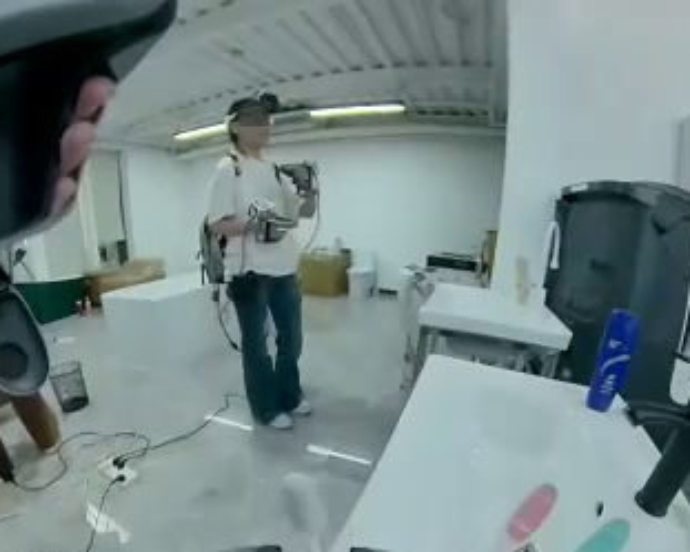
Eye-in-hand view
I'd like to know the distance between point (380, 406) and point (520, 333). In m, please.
About 1.18 m.

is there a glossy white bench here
Yes.

